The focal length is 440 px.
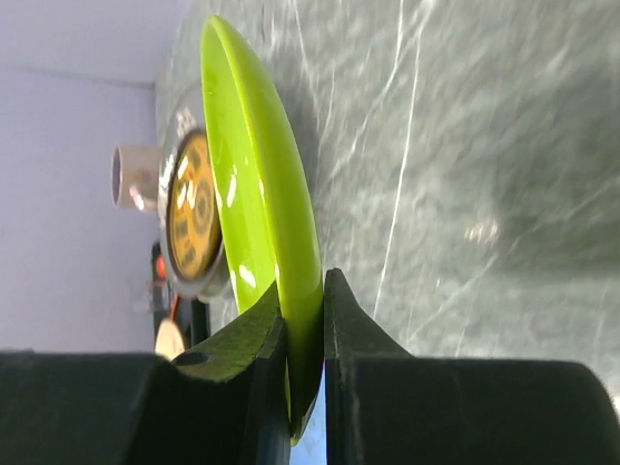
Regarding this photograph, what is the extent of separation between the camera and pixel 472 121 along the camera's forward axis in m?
0.24

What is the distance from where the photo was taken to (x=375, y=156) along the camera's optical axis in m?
0.32

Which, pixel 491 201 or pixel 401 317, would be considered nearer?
pixel 491 201

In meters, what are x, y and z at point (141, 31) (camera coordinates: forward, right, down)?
(0.770, -0.297, -0.355)

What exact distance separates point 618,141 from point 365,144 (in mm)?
173

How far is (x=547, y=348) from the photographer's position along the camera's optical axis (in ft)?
0.68

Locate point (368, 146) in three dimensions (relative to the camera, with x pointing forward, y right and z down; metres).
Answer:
(0.321, 0.044, -0.064)

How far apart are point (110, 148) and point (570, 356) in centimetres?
89.5

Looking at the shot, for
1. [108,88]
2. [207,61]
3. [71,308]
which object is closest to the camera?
[207,61]

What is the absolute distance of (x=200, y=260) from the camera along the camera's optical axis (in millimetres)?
406

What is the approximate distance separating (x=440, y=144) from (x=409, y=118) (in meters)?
0.03

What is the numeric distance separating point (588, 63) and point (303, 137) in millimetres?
250

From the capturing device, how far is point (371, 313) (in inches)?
12.68

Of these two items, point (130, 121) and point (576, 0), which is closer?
point (576, 0)

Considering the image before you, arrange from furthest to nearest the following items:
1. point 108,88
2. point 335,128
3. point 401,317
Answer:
point 108,88 > point 335,128 > point 401,317

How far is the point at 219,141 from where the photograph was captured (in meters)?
0.22

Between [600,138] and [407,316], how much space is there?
156 millimetres

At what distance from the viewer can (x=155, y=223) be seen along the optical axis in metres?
0.91

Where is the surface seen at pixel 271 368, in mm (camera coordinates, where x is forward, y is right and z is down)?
(67, -6, 21)

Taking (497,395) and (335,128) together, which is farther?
(335,128)

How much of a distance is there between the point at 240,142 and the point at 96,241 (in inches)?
29.39

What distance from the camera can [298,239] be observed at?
102 millimetres

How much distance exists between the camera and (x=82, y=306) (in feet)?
2.69
